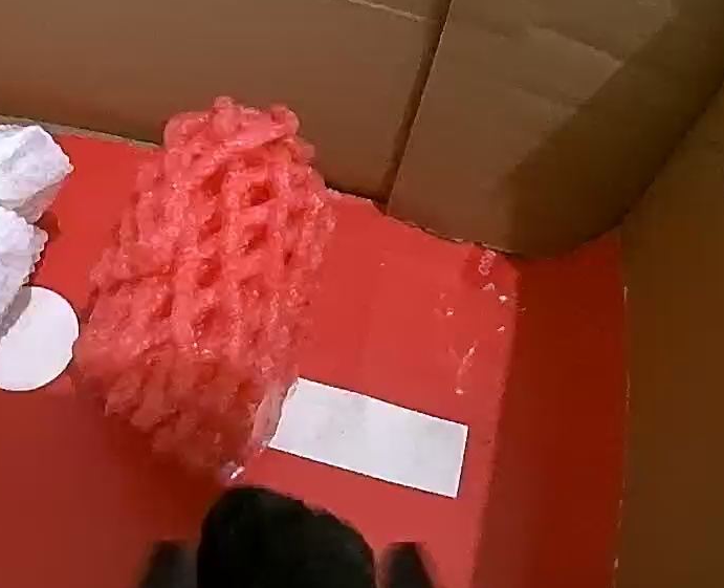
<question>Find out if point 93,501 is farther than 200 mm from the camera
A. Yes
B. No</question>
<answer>B.</answer>
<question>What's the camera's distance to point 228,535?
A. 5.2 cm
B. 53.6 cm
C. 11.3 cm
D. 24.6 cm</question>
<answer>C.</answer>
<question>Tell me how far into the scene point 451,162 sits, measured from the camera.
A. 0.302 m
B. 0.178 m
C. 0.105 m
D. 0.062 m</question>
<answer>B.</answer>
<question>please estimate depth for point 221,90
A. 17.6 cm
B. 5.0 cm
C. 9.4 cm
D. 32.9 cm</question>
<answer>A.</answer>
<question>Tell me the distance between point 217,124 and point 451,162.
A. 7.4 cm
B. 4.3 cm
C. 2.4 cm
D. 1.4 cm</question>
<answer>A.</answer>
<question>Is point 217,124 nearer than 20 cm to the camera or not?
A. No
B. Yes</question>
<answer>B.</answer>
